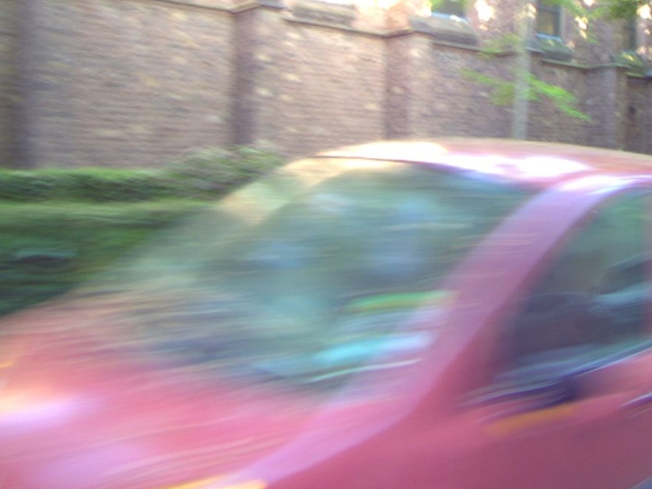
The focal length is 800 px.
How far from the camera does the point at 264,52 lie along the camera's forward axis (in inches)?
740

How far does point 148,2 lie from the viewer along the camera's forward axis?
60.1 feet

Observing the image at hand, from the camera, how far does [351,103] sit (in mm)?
21851

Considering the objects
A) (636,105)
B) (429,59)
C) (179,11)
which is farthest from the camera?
(636,105)

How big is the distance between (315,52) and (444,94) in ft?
15.8

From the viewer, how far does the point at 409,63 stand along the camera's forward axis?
21.5 meters

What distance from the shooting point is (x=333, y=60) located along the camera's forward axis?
70.1ft

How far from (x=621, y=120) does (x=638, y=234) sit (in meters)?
26.4

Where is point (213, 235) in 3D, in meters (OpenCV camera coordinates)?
(-0.39, -0.03, 2.86)

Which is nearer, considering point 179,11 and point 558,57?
point 179,11

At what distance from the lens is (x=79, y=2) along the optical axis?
57.2 feet

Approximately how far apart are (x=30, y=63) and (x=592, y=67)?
63.7 feet

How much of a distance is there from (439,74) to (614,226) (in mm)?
21573

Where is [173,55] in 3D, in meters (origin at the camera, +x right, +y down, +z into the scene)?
(-3.55, -4.27, 18.76)

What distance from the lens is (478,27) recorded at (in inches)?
964

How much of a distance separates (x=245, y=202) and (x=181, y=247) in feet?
0.99

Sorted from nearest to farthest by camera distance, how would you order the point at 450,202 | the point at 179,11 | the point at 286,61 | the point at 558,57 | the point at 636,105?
1. the point at 450,202
2. the point at 179,11
3. the point at 286,61
4. the point at 558,57
5. the point at 636,105

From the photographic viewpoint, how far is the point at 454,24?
2394cm

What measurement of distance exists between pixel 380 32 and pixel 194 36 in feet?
18.7

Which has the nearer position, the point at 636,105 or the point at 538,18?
the point at 538,18

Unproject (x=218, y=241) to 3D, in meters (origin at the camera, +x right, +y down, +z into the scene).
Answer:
(-0.37, -0.01, 2.85)

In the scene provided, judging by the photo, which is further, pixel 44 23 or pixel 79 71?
pixel 79 71

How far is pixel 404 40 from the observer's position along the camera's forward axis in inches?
852
